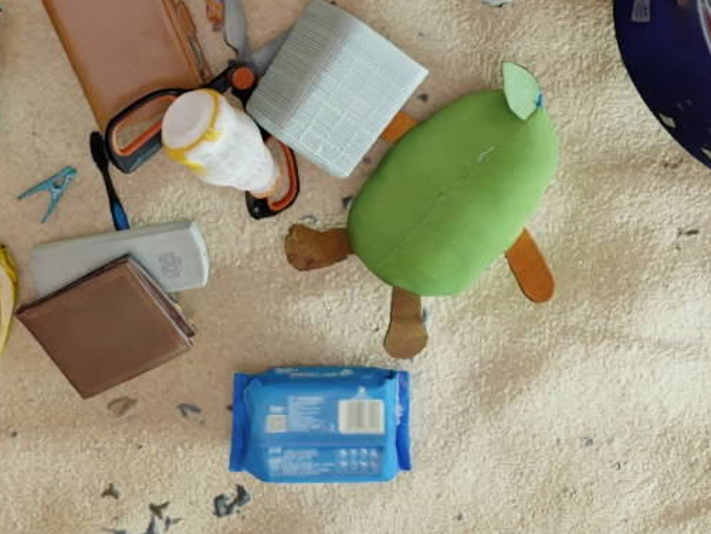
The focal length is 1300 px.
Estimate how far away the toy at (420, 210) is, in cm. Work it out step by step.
Edge pixels: (287, 261), (555, 128)
Actual span ≈ 24.5 cm
Apparent span = √((555 − 287)² + (261 − 128)²) = 299 px
Depth = focal length × actual span ÷ apparent span = 1300 × 24.5 ÷ 299 = 106.5 cm
